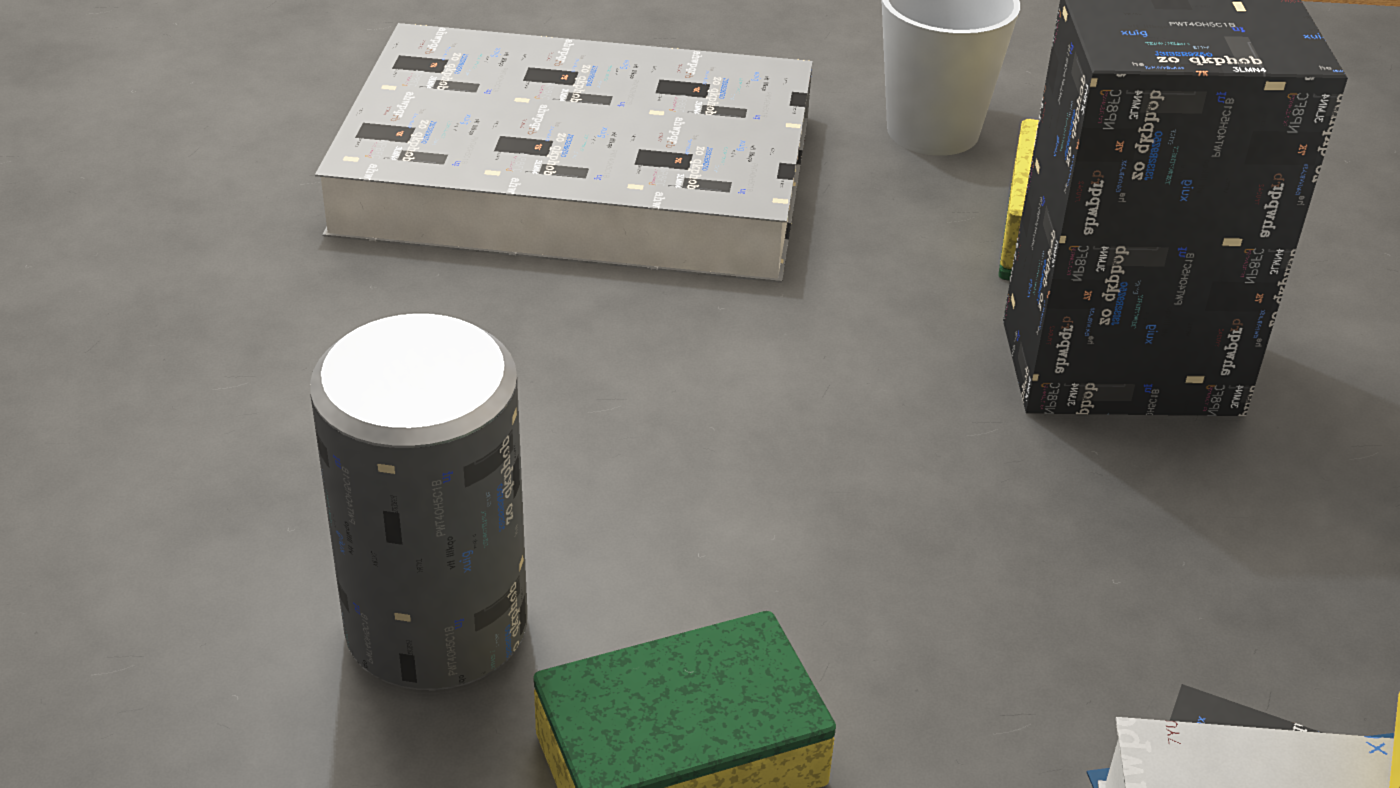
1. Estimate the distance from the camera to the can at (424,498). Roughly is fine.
0.56m
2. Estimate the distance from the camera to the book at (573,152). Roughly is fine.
0.83m
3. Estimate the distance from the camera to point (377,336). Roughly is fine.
0.58m
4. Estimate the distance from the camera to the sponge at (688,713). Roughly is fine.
0.58m
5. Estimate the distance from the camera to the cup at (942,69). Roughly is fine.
0.87m
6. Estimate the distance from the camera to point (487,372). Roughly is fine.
0.57m
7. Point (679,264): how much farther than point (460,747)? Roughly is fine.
0.22m
